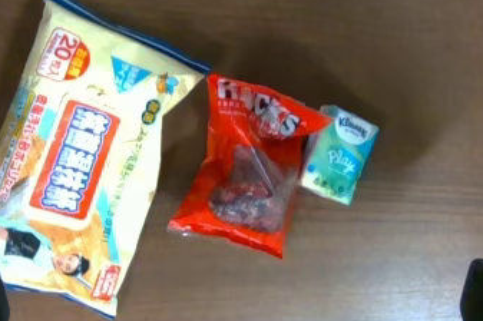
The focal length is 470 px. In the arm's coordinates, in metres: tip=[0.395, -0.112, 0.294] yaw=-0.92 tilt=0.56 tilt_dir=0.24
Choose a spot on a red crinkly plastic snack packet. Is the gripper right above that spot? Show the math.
Red crinkly plastic snack packet: pixel (234, 208)
Spot straight below the gripper: (149, 184)
Error right in the image ≈ 0.064 m
Error up in the image ≈ -0.017 m
Image right, in the arm's axes = (cos(yaw), sin(yaw)) = (cos(-0.92), sin(-0.92)) = (0.606, -0.796)
Image up, in the arm's axes = (-sin(yaw), cos(yaw)) = (0.796, 0.606)
Move = error right × image right + error up × image up = 0.064 × (0.606, -0.796) + (-0.017) × (0.796, 0.606) = (0.025, -0.061) m
New position = tip + move = (0.395, -0.112) + (0.025, -0.061) = (0.420, -0.173) m
Distance to move = √(0.025² + (-0.061)²) = 0.066 m
Lined up (within 0.02 m)? 0.066 ≥ 0.02, so no
